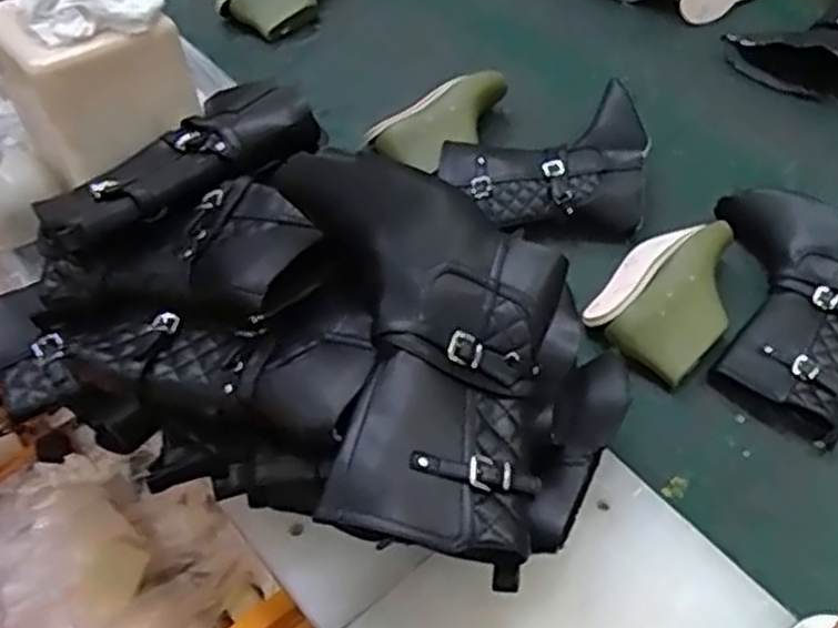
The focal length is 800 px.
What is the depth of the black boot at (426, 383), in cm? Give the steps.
Opposite edges: (421, 171), (423, 546)
Actual size ≈ 24.4 cm
Size in the image = √((423 - 421)² + (546 - 171)²) = 375 px
Distance = focal length · actual size / size in the image = 800 · 24.4 / 375 = 52.1 cm
